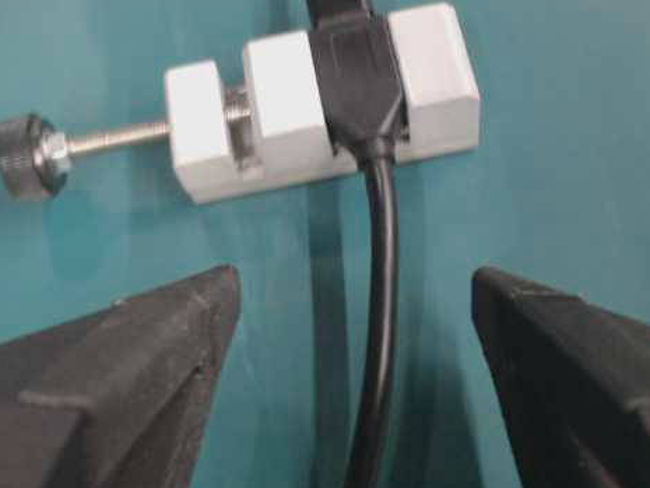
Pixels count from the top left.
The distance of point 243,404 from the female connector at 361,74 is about 0.067 metres.
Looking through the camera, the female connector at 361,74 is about 0.166 metres away.
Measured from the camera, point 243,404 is 0.174 metres away.
